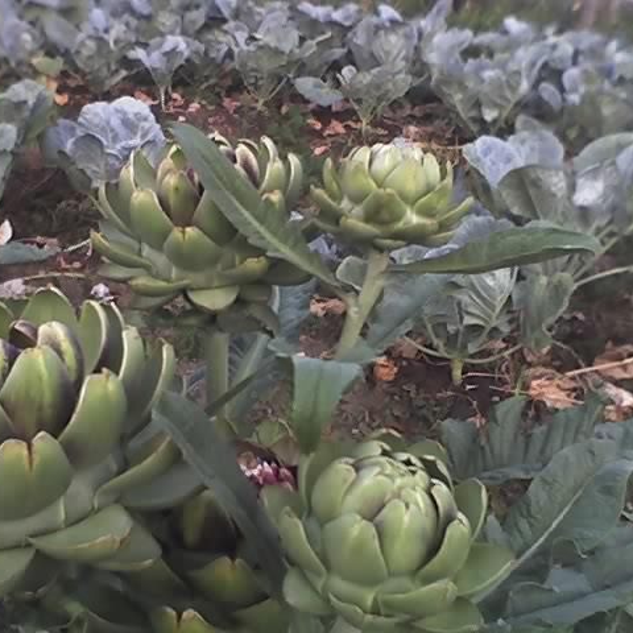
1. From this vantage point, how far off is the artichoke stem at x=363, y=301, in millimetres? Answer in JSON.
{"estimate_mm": 952}
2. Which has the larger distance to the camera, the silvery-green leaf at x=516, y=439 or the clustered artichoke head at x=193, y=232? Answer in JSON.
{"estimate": "silvery-green leaf"}
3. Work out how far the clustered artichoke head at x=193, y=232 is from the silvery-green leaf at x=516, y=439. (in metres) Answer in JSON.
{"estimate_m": 0.306}
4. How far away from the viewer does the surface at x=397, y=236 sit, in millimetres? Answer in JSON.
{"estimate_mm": 926}
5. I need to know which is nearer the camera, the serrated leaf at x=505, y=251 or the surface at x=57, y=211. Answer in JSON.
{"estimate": "serrated leaf at x=505, y=251"}
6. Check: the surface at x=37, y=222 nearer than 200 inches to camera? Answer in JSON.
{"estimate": true}
